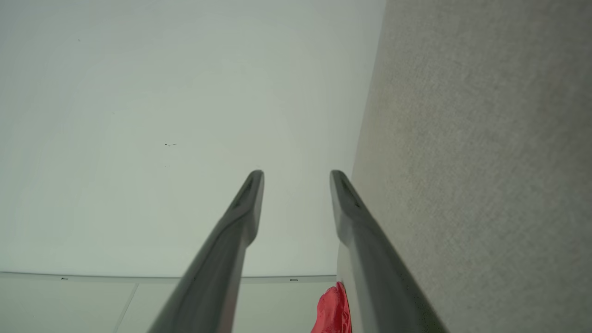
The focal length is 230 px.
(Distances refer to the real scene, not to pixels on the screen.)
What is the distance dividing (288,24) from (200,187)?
0.56 metres

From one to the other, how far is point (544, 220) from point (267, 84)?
0.54 m

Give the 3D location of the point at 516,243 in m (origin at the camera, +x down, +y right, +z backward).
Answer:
(0.046, 0.129, -0.125)

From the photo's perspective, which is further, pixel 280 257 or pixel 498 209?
pixel 280 257

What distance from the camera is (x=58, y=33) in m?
0.48

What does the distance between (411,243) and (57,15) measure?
797mm

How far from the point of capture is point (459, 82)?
6.45 inches

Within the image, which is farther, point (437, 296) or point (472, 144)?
point (437, 296)

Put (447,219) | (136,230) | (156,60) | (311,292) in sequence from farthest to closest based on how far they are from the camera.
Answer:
(311,292), (136,230), (156,60), (447,219)

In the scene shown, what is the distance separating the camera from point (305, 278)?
1.15 m

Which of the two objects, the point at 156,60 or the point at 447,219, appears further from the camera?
the point at 156,60

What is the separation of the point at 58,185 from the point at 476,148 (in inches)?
44.62

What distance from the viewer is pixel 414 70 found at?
0.743 feet

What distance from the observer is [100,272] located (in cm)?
110.6

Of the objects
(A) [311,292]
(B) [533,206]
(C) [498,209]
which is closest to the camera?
(B) [533,206]

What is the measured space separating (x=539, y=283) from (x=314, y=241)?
2.908 feet

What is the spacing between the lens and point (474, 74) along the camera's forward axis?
15.0 centimetres

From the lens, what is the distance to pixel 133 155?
681mm

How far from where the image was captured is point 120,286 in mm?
964

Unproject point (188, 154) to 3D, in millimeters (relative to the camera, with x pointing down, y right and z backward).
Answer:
(-30, -325, -683)

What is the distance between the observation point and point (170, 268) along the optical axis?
42.88 inches

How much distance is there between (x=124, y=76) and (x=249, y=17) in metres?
0.35

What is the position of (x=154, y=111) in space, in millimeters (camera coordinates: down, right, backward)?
(-142, -377, -600)
